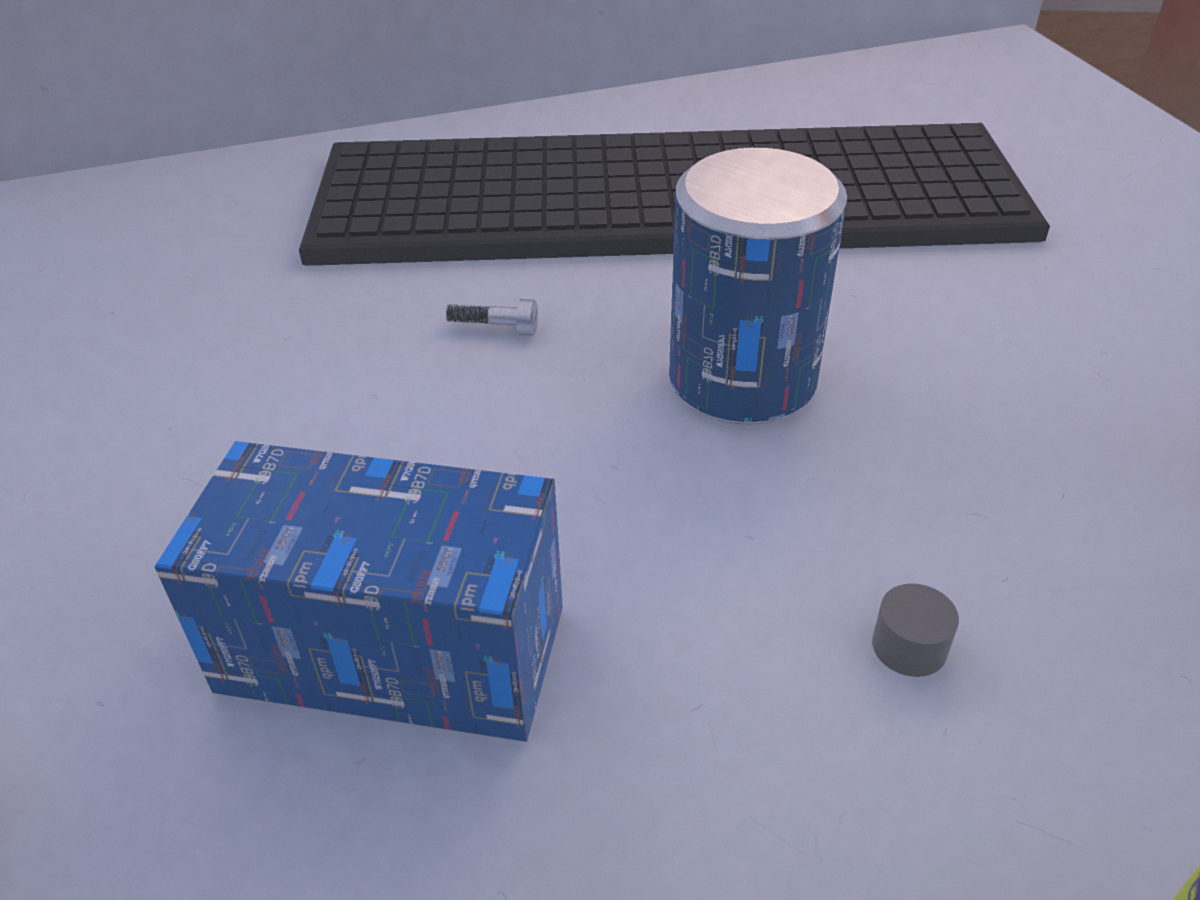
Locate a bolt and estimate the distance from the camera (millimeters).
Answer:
[497, 315], 557 millimeters

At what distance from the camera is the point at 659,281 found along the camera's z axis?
1.969ft

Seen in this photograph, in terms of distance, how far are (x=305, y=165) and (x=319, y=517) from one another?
1.359ft

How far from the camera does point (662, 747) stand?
38.2 cm

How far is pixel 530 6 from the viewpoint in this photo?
73.0 cm

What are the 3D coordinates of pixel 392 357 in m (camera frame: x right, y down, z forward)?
(-0.108, -0.048, 0.553)

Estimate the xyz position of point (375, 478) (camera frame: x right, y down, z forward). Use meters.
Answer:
(-0.080, 0.010, 0.380)

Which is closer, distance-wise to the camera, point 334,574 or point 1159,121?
point 334,574

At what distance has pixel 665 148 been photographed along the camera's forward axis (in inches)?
26.79

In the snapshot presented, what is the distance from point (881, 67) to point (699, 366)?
436mm

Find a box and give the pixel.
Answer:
[371, 587]

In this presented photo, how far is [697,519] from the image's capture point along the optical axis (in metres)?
0.465

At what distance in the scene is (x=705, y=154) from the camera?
67.4cm

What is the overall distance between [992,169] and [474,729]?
0.480 meters

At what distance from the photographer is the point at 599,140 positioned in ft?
2.264

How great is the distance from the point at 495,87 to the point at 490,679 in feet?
1.720

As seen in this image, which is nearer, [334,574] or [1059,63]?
[334,574]

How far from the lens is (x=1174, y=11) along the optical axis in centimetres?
254.8
